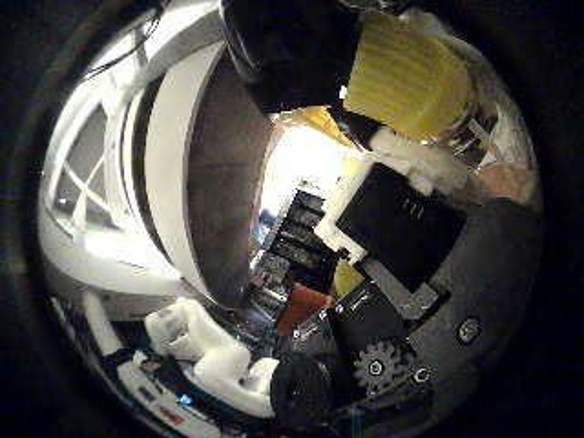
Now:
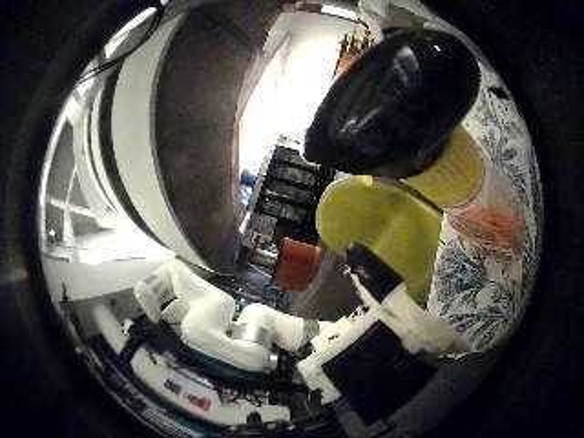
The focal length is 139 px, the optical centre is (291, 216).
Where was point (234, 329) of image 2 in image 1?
[247, 379]
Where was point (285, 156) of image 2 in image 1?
[305, 201]
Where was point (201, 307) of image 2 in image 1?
[216, 355]
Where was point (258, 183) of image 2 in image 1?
[276, 224]
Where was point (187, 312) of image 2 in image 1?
[200, 356]
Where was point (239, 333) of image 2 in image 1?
[253, 384]
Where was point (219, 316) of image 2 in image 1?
[234, 367]
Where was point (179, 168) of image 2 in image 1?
[204, 198]
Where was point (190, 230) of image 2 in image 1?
[202, 259]
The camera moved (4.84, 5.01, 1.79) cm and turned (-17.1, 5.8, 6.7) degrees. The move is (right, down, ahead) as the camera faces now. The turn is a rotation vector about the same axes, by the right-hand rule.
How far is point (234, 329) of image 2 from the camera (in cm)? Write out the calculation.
Match in image 1: (247, 379)
Lens distortion: too large to triangulate
Estimated depth ≈ 24.0 cm
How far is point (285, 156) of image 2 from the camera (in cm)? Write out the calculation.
Match in image 1: (305, 201)
Lens distortion: small
Without the rotation = (305, 201) rotated by (17.1, -5.8, -6.7) degrees = (287, 156)
Parallax in x = 287 - 285 = 2 px, too small to triangulate
Estimated depth ≈ 343.6 cm
